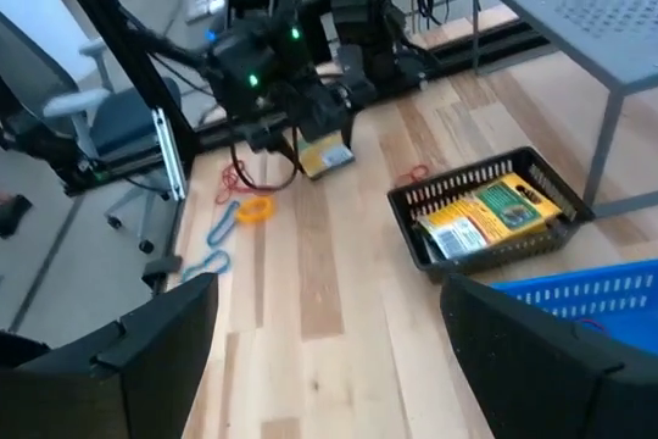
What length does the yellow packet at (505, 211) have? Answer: Looks like 117 mm.
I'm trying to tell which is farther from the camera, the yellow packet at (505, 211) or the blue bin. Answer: The yellow packet lies farther out.
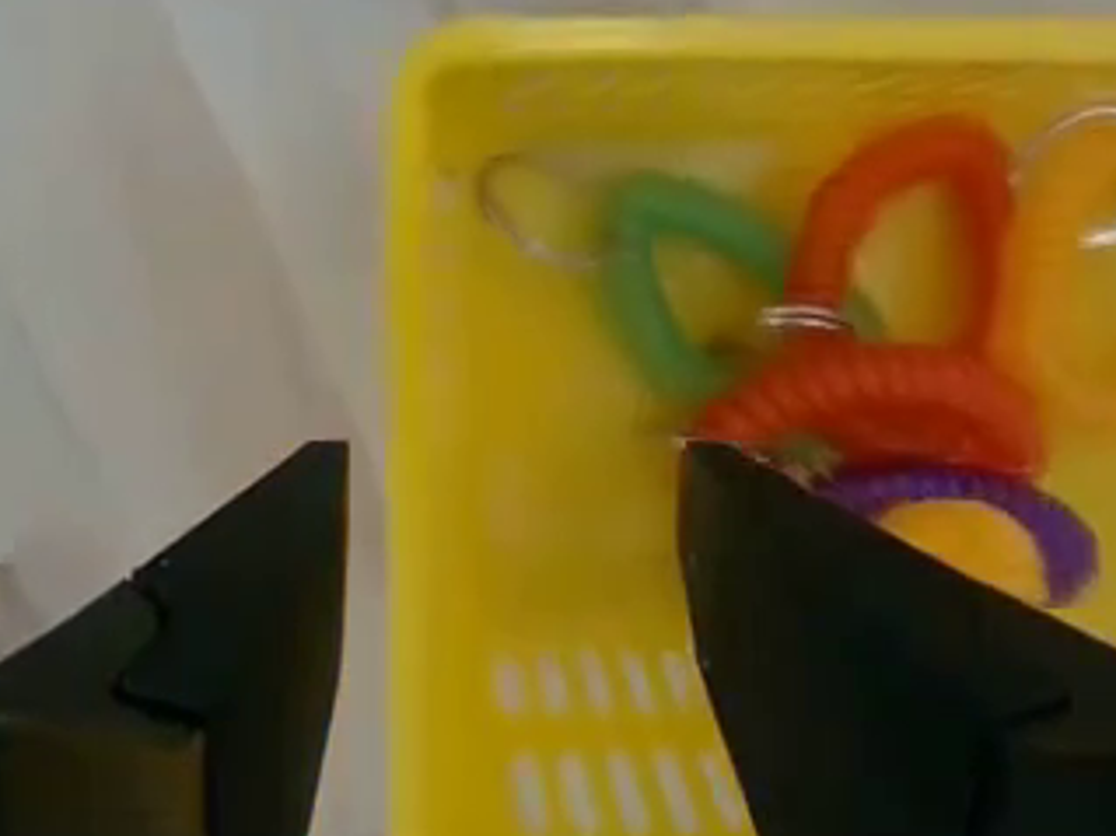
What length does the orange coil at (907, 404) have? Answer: Looks like 45 mm.
